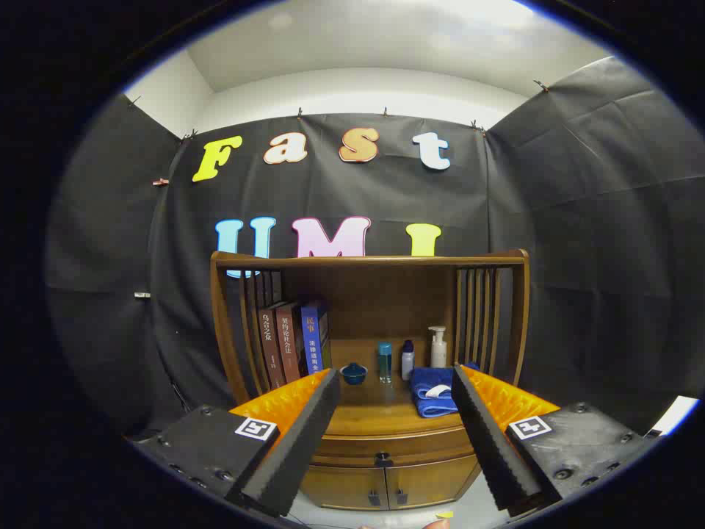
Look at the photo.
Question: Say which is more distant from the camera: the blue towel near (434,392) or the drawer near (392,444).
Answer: blue towel

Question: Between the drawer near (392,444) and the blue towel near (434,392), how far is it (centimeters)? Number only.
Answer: 15.7

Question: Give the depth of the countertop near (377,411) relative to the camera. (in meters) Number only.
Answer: 0.438

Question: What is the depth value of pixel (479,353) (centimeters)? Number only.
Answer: 48.0

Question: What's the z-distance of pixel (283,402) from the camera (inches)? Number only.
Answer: 3.9

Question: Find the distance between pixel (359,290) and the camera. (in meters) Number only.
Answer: 0.697

